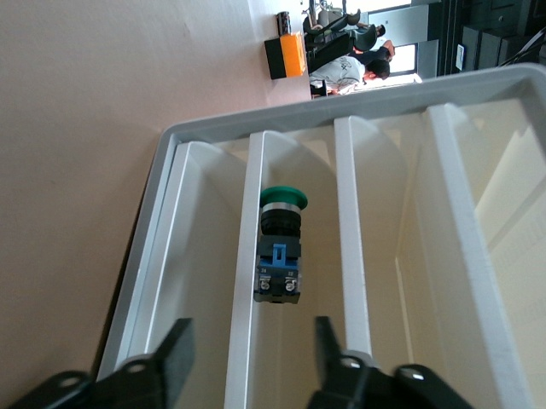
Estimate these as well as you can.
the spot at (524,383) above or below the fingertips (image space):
below
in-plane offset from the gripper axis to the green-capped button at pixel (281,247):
1.4 cm right and 3.2 cm up
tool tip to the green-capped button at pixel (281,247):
6.4 cm
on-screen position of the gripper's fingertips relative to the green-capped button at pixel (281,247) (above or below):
below
